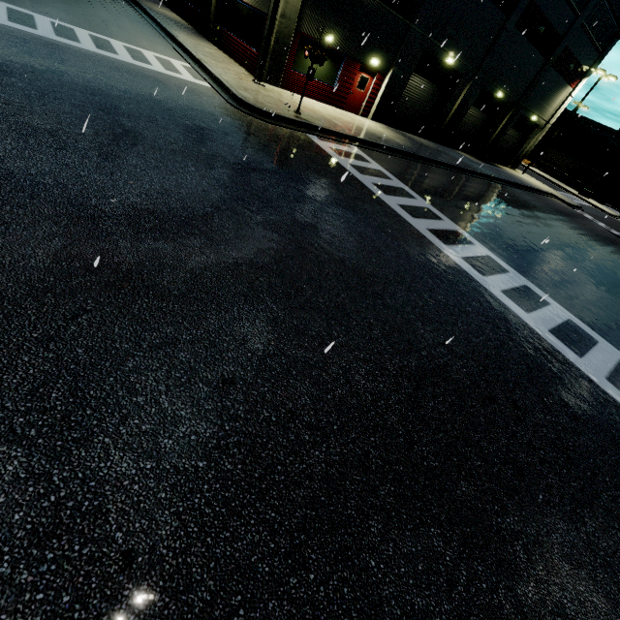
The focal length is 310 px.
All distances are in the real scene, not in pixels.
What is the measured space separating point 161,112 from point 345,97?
14.2 m

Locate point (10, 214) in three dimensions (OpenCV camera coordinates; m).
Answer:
(-3.72, -1.18, 3.85)

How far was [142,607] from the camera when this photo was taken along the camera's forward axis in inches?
77.6

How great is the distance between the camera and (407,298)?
6012mm

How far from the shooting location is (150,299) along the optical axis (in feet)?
12.2

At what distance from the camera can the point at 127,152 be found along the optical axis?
603 cm

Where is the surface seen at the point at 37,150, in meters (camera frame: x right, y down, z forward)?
(-4.40, -2.57, 5.00)

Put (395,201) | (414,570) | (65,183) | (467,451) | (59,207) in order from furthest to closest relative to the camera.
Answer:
(395,201) → (65,183) → (59,207) → (467,451) → (414,570)

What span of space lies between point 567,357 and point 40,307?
30.0ft

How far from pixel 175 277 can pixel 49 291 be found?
4.29 ft

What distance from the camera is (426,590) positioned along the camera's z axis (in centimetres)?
262

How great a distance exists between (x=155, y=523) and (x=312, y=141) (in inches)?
494

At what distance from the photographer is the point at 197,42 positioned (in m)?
16.9

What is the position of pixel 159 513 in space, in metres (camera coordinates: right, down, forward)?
(-1.13, 1.53, 2.33)

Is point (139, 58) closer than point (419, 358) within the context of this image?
No

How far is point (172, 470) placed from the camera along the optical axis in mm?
2562

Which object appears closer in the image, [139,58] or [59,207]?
[59,207]

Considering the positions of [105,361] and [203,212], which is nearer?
[105,361]

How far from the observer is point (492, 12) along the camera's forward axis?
19.6 meters

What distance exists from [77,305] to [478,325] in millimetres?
6636

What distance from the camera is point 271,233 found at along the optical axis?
5.86 m

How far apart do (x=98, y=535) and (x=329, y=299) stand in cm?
383

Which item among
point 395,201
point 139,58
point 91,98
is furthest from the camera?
point 139,58
